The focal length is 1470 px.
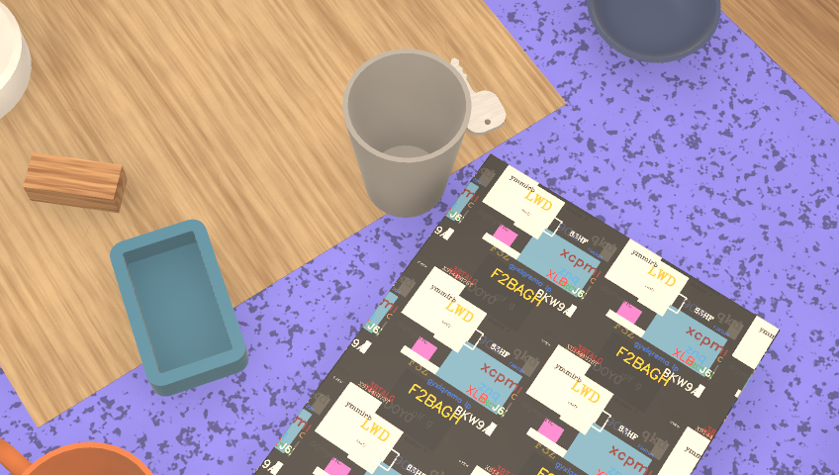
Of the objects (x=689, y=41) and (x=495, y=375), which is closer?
(x=495, y=375)

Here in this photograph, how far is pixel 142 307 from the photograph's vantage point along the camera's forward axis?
0.885 m

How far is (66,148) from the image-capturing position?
0.930 meters

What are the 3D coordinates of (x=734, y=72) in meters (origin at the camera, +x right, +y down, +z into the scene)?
(0.206, -0.108, 0.961)

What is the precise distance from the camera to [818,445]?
33.96 inches

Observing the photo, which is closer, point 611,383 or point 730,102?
point 611,383

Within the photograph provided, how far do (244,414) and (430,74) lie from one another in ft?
0.745

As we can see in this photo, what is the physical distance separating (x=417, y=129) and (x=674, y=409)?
23.8cm

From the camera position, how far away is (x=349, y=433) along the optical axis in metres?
0.803

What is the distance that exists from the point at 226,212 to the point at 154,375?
0.393 ft

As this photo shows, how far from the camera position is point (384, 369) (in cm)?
81.8

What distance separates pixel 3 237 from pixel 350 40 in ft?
0.836

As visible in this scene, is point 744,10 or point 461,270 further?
point 744,10

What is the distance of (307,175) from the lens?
92.5 centimetres

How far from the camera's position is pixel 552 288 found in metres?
0.839

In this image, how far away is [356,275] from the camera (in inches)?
35.42

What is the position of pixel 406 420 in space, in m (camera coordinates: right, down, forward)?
(-0.007, 0.100, 0.807)
